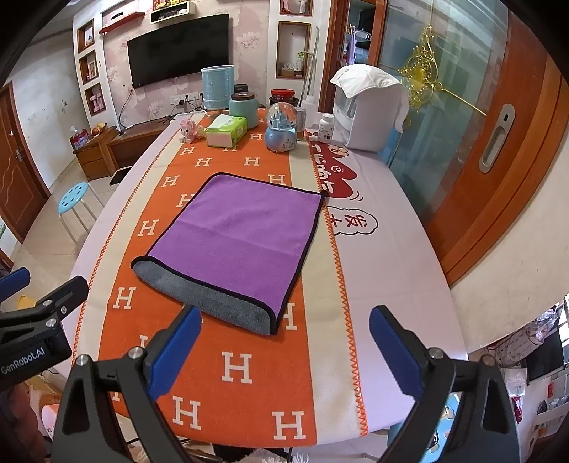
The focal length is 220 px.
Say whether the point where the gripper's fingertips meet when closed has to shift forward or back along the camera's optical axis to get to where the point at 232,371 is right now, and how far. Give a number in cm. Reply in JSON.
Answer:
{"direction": "forward", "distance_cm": 14.5}

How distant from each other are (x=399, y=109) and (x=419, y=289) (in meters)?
0.555

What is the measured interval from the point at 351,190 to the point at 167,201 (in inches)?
18.91

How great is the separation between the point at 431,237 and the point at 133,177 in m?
0.900

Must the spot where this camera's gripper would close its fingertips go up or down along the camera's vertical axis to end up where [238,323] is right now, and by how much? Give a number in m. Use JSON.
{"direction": "down", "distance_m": 0.082}

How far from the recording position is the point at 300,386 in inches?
10.48

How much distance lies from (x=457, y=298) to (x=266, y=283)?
1.361 ft

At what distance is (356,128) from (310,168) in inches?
9.05

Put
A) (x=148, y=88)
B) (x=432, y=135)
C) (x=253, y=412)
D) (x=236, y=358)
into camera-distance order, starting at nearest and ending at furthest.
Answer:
(x=253, y=412) < (x=236, y=358) < (x=432, y=135) < (x=148, y=88)

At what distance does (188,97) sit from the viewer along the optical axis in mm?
1770

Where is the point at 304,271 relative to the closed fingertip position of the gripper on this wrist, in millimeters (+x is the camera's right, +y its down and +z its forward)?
(34, 12, 259)

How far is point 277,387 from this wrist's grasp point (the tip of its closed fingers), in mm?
217

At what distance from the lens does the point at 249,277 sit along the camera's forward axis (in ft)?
1.211

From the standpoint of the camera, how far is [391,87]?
0.464m

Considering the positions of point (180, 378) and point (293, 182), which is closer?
point (180, 378)

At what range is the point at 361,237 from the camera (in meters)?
0.446

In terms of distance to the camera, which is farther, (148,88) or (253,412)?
(148,88)

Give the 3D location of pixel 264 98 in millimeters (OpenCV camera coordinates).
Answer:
(-219, -1516, 1881)

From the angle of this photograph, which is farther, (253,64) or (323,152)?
(253,64)

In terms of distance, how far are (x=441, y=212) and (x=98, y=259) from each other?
844mm

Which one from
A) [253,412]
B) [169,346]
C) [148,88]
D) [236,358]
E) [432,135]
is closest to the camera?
[169,346]

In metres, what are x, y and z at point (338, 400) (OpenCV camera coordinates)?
(0.077, 0.228, 0.253)

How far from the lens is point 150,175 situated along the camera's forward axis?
557 mm

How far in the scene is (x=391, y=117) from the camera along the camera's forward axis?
0.564m

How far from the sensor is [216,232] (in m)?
0.425

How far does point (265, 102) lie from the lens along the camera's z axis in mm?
1923

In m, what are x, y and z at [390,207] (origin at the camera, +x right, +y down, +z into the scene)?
(0.277, -0.098, 0.520)
